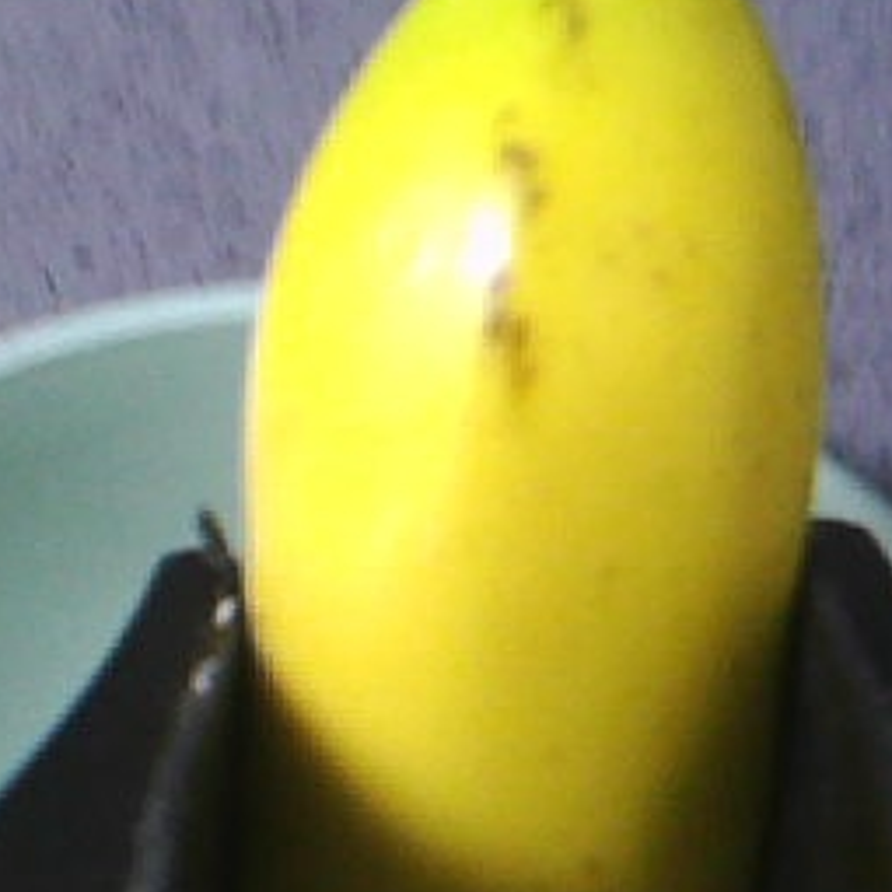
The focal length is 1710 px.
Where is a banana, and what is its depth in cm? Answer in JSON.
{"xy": [540, 351], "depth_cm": 8.9}
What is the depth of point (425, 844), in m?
0.09
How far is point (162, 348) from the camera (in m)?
0.21
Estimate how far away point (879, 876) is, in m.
0.08
